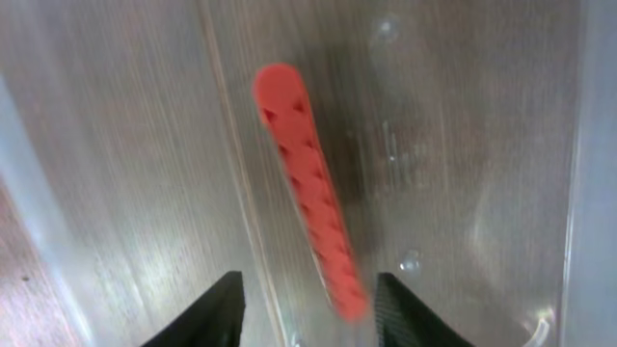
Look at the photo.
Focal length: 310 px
(1) i need the depth for point (532, 77)
Options: 0.31 m | 0.15 m | 0.66 m | 0.07 m
Solution: 0.15 m
(2) i need the depth for point (437, 139)
Options: 0.39 m | 0.25 m | 0.16 m | 0.10 m
Solution: 0.16 m
(3) i need the depth for point (101, 271)
Options: 0.19 m | 0.12 m
Solution: 0.19 m
(4) i need the depth for point (92, 179)
Options: 0.31 m | 0.17 m
Solution: 0.17 m
(5) i need the depth for point (419, 63)
Options: 0.25 m | 0.15 m
Solution: 0.15 m
(6) i need the depth for point (65, 138)
Options: 0.31 m | 0.16 m | 1.07 m | 0.57 m
Solution: 0.16 m
